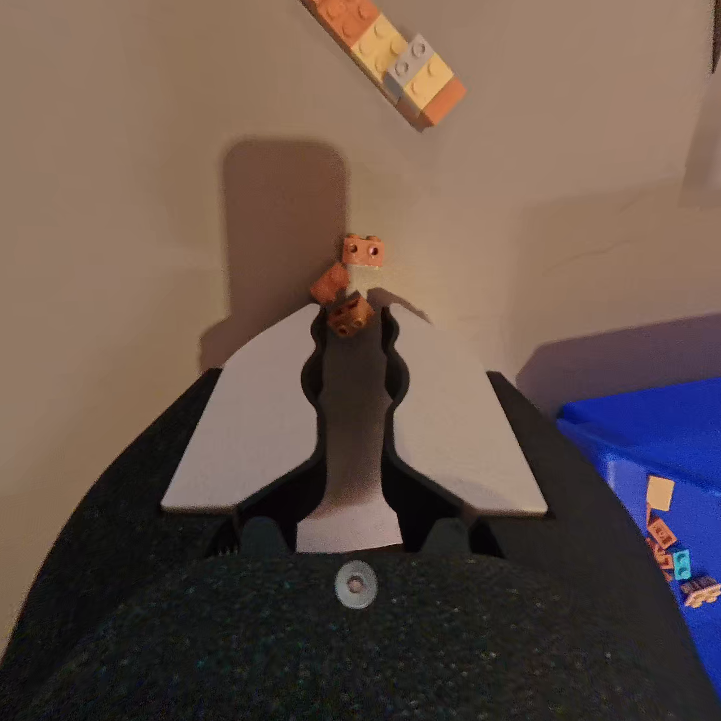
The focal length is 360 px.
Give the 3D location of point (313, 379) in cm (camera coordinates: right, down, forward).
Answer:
(-1.4, 0.5, 10.0)

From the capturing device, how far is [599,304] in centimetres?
16.1

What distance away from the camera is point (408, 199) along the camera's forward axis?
0.471ft

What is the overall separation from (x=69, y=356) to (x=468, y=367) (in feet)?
0.519

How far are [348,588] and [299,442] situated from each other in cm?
2.9

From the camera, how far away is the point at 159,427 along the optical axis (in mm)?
78

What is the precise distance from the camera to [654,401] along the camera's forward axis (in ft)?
0.506

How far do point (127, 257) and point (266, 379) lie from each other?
0.097 meters

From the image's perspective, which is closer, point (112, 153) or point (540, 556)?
point (540, 556)

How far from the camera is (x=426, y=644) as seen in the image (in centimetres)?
4.7

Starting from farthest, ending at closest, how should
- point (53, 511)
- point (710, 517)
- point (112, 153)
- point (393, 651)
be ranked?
point (710, 517) > point (53, 511) > point (112, 153) > point (393, 651)

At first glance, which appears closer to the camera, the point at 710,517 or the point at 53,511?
the point at 53,511

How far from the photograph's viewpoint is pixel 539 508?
0.066 m

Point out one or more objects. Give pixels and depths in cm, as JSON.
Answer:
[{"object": "part-built model", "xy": [371, 31], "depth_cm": 12.2}, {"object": "small brown brick", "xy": [349, 317], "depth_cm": 14.2}]

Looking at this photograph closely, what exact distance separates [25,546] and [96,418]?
0.070 m

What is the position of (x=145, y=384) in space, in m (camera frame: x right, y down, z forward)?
(-0.092, 0.009, 0.153)

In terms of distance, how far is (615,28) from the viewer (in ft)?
0.439

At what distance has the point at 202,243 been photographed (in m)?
0.141
